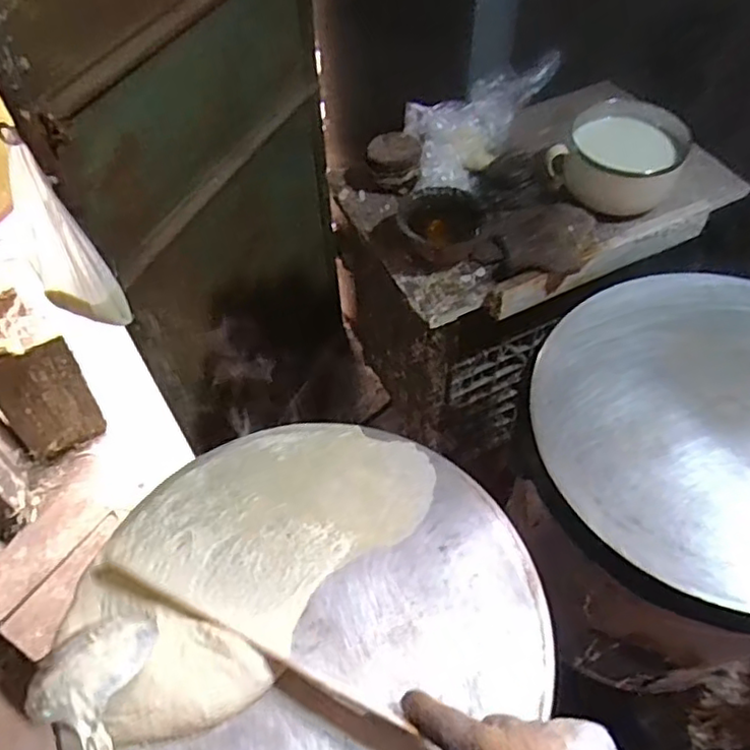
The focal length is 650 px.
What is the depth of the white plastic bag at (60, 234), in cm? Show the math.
Opposite edges: (8, 149), (128, 325)
Real size: about 28.5 cm
Size in pixels = sqrt((128 - 8)^2 + (325 - 149)^2) = 213 px
Distance from the camera = focal length * real size / size in pixels = 650 * 28.5 / 213 = 87.0 cm
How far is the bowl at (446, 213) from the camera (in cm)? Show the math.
Opposite edges: (397, 216), (484, 216)
Real size: about 11.1 cm
Size in pixels = 484 - 397 = 87 px
Distance from the camera = focal length * real size / size in pixels = 650 * 11.1 / 87 = 82.9 cm
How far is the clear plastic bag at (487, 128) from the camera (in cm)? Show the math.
Opposite edges: (404, 119), (560, 62)
Real size: about 22.9 cm
Size in pixels = sqrt((560 - 404)^2 + (119 - 62)^2) = 166 px
Distance from the camera = focal length * real size / size in pixels = 650 * 22.9 / 166 = 89.7 cm
